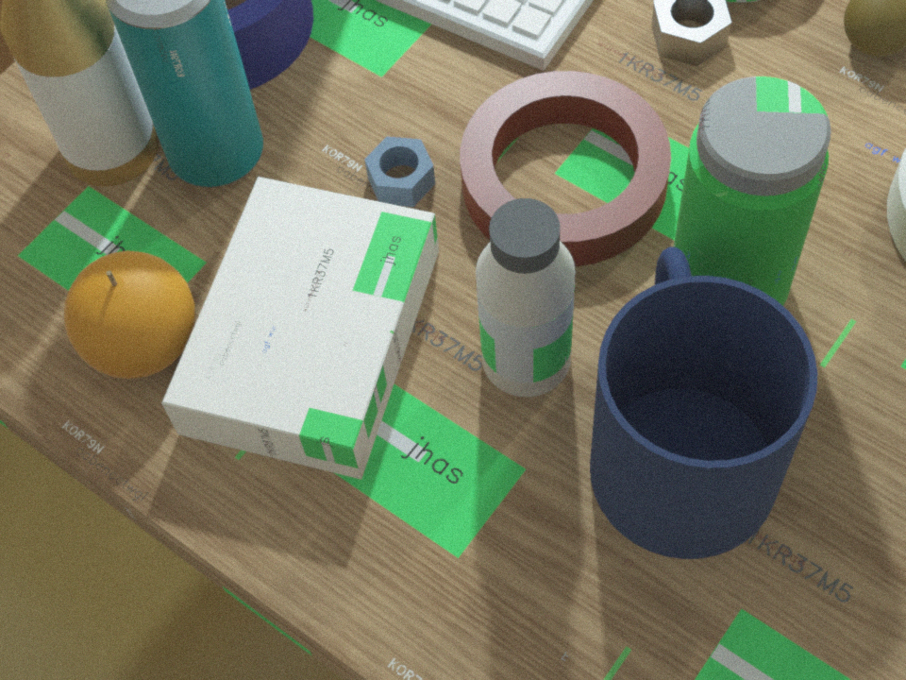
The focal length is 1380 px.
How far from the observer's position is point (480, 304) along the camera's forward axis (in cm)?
62.4

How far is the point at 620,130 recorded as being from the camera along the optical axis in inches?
28.97

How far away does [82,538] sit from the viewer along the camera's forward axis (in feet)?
4.603

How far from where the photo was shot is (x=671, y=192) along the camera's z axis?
0.730 meters

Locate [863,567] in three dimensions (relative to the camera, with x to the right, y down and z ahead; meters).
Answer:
(0.185, 0.103, 0.625)

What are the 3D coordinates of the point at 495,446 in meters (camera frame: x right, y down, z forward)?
(0.021, 0.051, 0.664)

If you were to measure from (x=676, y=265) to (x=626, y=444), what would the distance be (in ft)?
0.295

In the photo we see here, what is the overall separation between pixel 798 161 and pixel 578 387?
0.163 metres

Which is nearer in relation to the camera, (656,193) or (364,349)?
(364,349)

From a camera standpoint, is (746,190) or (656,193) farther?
(656,193)

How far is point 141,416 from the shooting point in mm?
682

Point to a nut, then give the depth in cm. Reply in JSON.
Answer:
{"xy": [686, 39], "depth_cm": 75.4}

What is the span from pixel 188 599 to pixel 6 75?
70.3cm

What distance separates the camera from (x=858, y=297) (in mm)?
693

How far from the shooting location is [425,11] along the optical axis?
2.580 feet

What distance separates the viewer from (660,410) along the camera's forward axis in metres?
0.664

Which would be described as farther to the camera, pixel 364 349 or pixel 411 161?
pixel 411 161

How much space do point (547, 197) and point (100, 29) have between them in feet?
0.792
